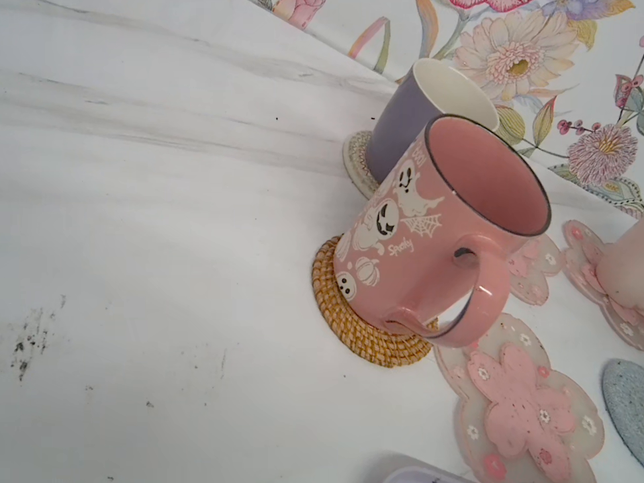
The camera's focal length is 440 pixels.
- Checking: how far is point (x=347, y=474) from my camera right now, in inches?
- 10.0 in.
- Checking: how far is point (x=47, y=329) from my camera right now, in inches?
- 8.8 in.
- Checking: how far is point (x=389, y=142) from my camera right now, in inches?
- 15.6 in.
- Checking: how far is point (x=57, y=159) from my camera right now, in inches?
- 11.2 in.
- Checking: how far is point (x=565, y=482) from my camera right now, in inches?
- 12.7 in.
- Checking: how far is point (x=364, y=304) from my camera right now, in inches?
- 12.0 in.
